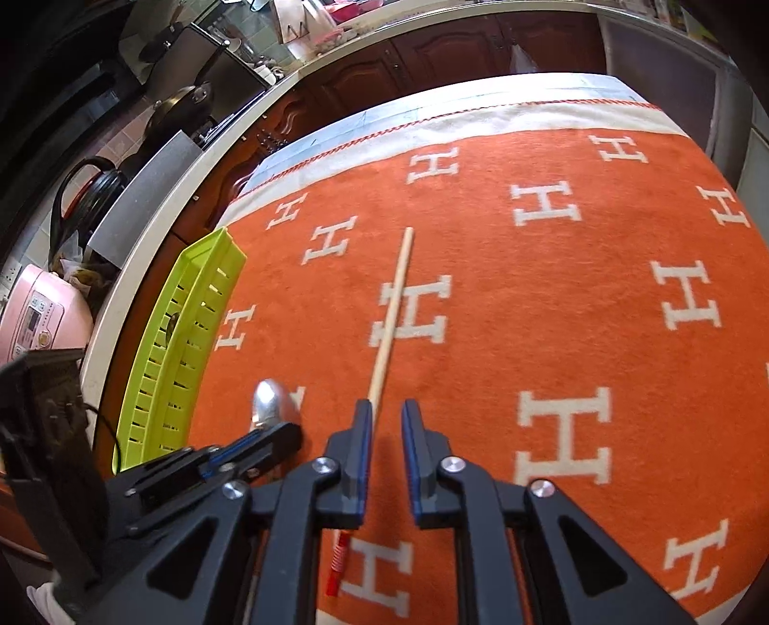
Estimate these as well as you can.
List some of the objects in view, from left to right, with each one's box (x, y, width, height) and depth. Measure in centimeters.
1. green plastic basket: [117, 228, 129, 242], 21.2 cm
2. metal spoon: [251, 379, 50, 51], 15.9 cm

